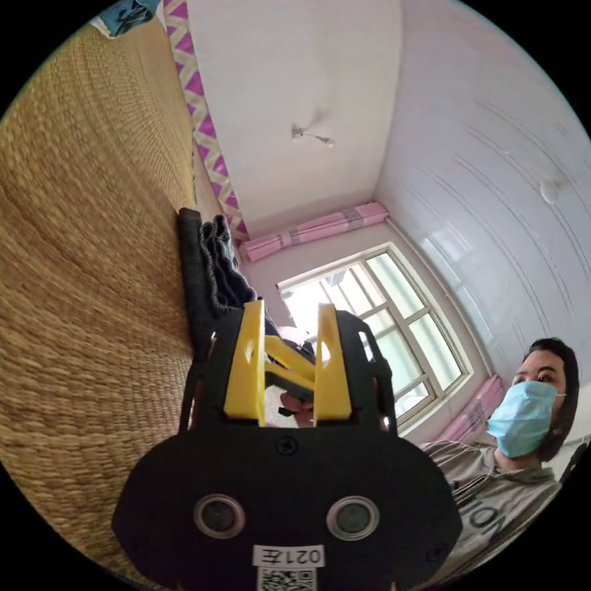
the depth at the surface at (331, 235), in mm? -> Approx. 3080 millimeters.
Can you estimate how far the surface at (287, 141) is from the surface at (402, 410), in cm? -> Approx. 379.3 centimeters.
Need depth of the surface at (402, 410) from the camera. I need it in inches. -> Approx. 83.5 inches.
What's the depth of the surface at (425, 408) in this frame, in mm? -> Approx. 2044 millimeters.
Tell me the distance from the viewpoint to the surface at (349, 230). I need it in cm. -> Approx. 312.9 centimeters.
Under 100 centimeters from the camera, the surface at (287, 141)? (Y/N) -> N.
